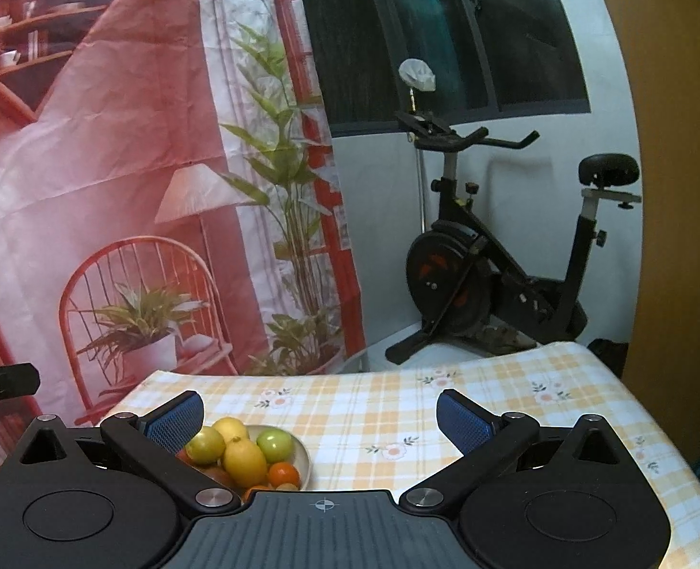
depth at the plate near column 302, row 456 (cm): 40.8
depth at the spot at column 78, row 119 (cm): 55.1
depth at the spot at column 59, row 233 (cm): 56.2
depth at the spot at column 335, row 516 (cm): 5.1
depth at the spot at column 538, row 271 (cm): 137.0
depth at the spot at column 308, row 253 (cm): 107.7
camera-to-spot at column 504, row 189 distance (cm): 141.7
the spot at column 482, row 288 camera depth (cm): 133.7
